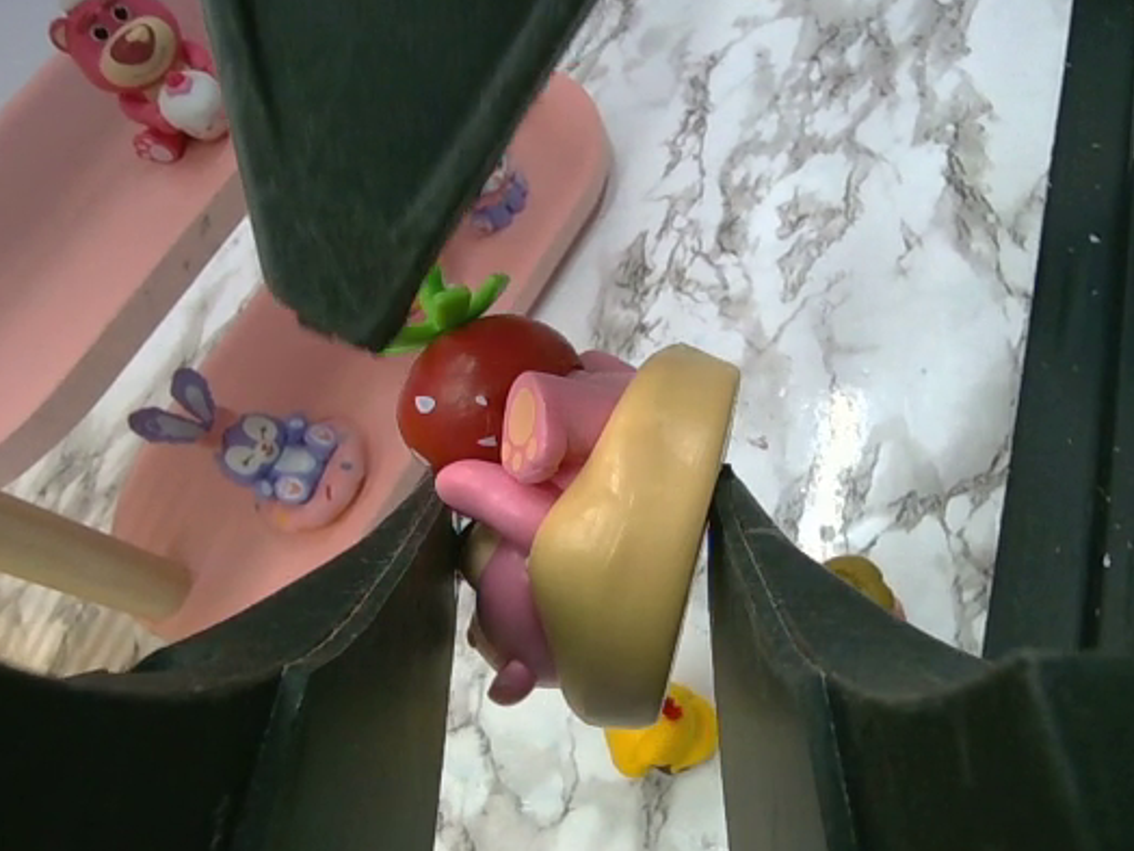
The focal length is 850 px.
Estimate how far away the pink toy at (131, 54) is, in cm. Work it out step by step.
True size ≈ 3.5 cm
Edge pixels: (95, 83), (175, 21)
Apparent size = √((175 − 95)² + (83 − 21)²) = 101 px
Depth = focal length × true size ÷ apparent size = 850 × 3.5 ÷ 101 = 29.5 cm
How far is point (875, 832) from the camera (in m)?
0.057
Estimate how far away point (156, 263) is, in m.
0.291
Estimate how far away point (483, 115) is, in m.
0.084
